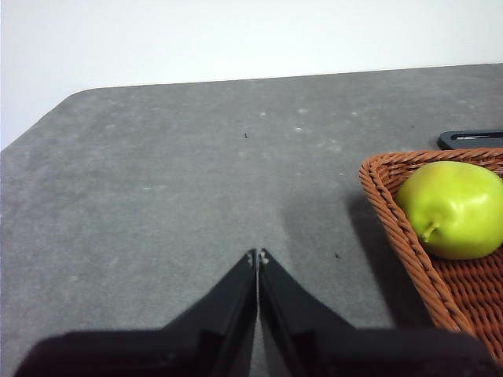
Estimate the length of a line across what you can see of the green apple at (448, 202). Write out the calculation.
Real size ≈ 7.0 cm
Edge pixels: (448, 161), (448, 258)
Size in the image = 258 - 161 = 97 px
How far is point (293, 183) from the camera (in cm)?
39.9
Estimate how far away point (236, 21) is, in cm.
67.0
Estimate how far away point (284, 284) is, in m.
0.101
